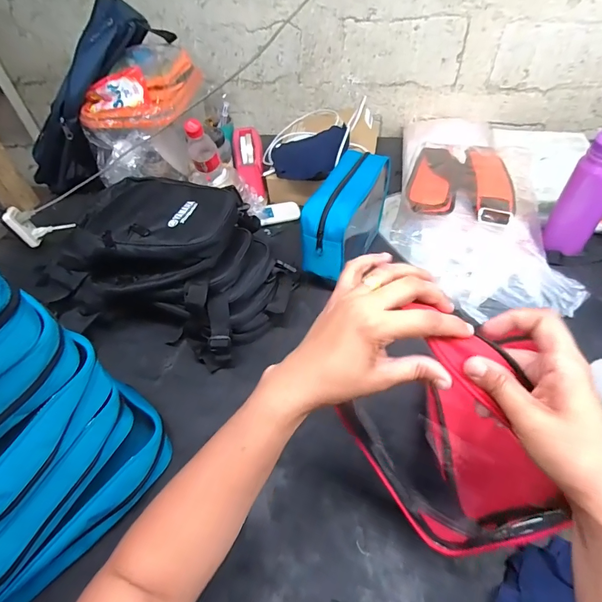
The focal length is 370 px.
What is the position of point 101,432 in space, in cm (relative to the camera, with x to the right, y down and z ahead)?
(-22.1, 14.5, 40.4)

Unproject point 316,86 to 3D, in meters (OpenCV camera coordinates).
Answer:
(0.046, -0.614, 1.043)

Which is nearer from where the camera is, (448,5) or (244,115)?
(448,5)

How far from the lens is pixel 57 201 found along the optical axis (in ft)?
2.478

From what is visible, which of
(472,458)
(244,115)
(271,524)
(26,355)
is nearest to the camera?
(26,355)

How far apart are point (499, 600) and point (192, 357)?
0.496 metres

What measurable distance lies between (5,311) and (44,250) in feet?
1.999

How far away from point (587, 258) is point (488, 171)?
25.1 centimetres

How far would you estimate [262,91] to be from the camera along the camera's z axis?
1.097 meters

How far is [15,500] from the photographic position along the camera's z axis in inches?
12.41

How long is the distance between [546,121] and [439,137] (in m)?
0.313

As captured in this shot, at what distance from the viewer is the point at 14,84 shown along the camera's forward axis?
1.172 metres

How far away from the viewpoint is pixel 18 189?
3.405ft

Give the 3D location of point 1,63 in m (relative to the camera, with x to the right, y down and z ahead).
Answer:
(-0.921, -0.732, 1.124)

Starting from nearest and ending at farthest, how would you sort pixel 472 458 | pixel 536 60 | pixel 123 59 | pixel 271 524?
pixel 271 524, pixel 472 458, pixel 123 59, pixel 536 60

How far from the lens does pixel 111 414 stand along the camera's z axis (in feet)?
1.361

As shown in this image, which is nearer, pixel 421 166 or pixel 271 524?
pixel 271 524

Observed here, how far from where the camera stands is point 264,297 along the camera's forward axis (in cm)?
60.0

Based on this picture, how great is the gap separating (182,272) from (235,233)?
0.376 feet

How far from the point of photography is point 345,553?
415mm

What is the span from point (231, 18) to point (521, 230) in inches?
35.51

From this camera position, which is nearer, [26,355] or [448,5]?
[26,355]

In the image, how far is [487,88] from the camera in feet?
3.164
